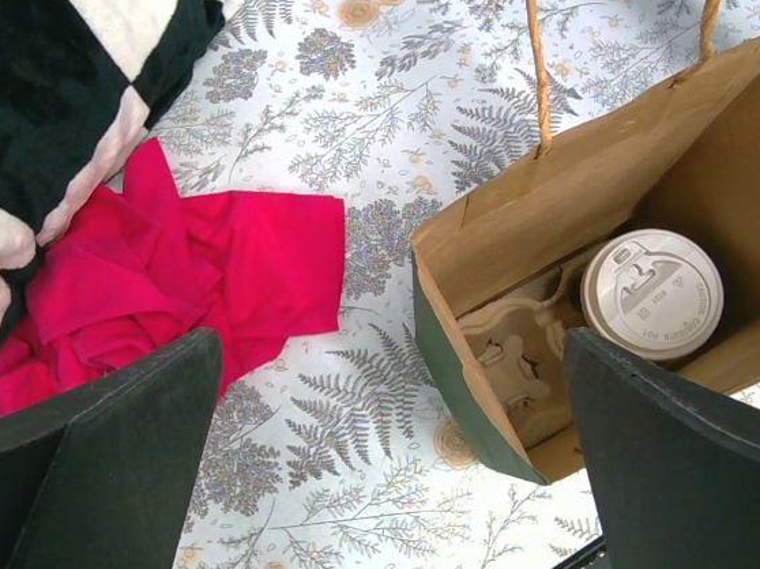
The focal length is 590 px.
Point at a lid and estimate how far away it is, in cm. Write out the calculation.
Location: (651, 281)
Endpoints: (594, 258), (715, 326)
Apparent size = √((715 - 594)² + (326 - 258)²) = 139 px
True size ≈ 8.7 cm
Distance from the camera = focal length × true size / apparent size = 590 × 8.7 / 139 = 36.9 cm
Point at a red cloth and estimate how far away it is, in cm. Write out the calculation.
Location: (165, 263)
Endpoints: (30, 283), (343, 249)
Apparent size = √((343 - 30)² + (283 - 249)²) = 315 px
True size ≈ 24.3 cm
Distance from the camera = focal length × true size / apparent size = 590 × 24.3 / 315 = 45.5 cm
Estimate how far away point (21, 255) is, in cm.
41.7
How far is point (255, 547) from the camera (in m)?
0.45
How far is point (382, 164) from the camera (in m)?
0.54
